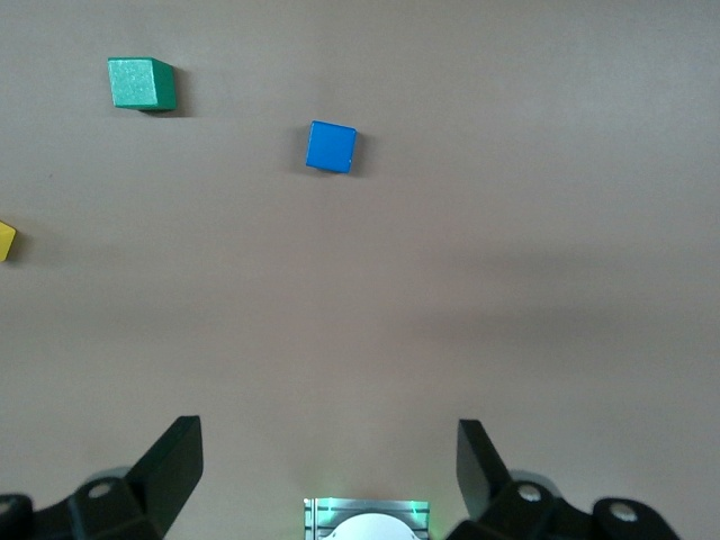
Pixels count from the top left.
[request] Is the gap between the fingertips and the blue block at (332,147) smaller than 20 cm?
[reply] no
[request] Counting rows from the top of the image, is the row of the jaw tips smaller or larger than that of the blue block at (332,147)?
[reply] larger
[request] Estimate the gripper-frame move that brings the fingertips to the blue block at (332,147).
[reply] left: 2.0 cm, up: 15.9 cm and forward: 34.0 cm
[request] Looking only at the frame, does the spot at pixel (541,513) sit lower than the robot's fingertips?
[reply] yes
